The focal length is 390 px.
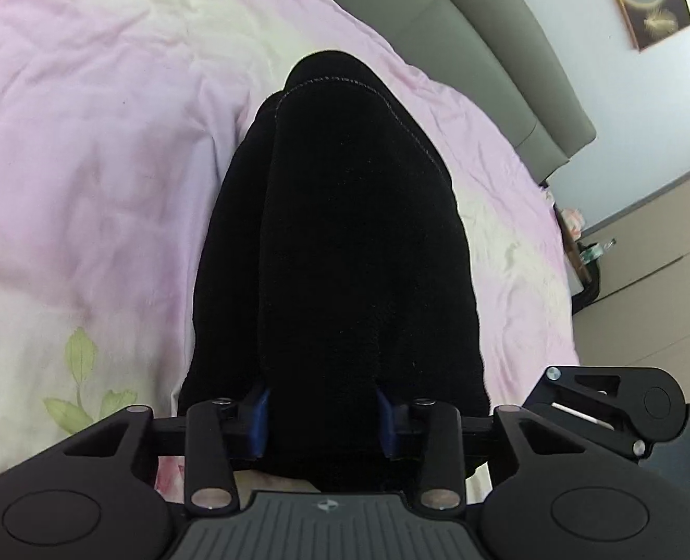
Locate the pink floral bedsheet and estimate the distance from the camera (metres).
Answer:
[63,127], 0.174 metres

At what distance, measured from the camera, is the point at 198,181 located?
0.24 metres

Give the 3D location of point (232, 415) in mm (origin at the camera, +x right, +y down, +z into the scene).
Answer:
(-30, 36, 98)

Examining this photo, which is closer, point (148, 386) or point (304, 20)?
point (148, 386)

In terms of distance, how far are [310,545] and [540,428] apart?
6.2cm

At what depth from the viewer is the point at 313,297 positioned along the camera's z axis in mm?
142

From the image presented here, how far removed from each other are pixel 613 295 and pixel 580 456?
2.72m

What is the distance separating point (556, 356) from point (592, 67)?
1.26 m

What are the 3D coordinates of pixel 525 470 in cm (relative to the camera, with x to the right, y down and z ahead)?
(3.6, 3.7, 6.5)

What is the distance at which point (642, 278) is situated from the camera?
1998mm

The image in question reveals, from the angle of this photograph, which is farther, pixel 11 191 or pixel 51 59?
pixel 51 59

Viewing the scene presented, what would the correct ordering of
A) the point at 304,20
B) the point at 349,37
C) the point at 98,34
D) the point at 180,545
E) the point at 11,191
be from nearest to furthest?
the point at 180,545
the point at 11,191
the point at 98,34
the point at 304,20
the point at 349,37

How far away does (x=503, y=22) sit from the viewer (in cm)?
100.1

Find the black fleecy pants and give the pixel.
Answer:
[345,237]

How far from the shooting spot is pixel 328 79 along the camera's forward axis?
171 millimetres

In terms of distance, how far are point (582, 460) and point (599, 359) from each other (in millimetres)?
2659

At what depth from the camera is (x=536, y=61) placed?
3.688ft

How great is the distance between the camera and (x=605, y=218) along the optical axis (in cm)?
210.8

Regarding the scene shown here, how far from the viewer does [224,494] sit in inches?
2.43
